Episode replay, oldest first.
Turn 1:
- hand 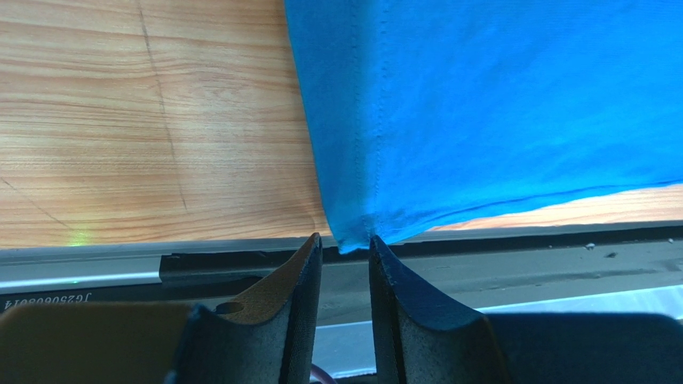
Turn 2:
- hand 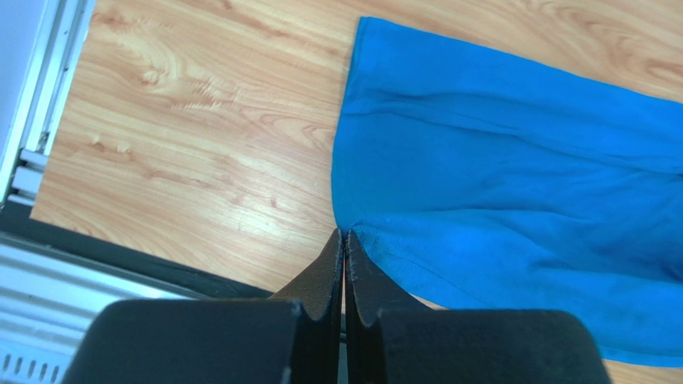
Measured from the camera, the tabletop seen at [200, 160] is 342 millimeters away.
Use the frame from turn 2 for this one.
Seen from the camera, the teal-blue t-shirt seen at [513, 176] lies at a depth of 365 millimeters.
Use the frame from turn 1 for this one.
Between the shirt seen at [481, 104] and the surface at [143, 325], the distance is 98 millimeters.
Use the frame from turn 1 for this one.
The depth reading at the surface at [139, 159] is 102 millimeters.
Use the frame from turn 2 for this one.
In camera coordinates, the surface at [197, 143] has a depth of 341 millimeters.
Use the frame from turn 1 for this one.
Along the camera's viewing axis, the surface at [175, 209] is 126 millimeters out.
